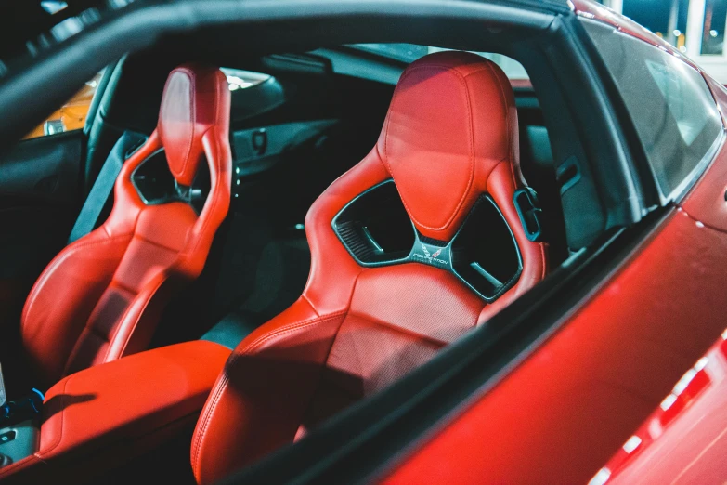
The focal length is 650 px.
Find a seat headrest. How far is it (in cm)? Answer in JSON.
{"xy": [447, 137], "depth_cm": 93.1}
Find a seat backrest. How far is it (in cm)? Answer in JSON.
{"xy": [136, 238], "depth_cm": 146.1}
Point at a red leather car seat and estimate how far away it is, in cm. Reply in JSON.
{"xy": [377, 301], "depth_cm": 101.6}
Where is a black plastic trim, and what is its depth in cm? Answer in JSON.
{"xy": [425, 245], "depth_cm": 98.9}
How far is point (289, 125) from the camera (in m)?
1.923
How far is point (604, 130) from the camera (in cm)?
85.0
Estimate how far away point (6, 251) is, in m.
1.554
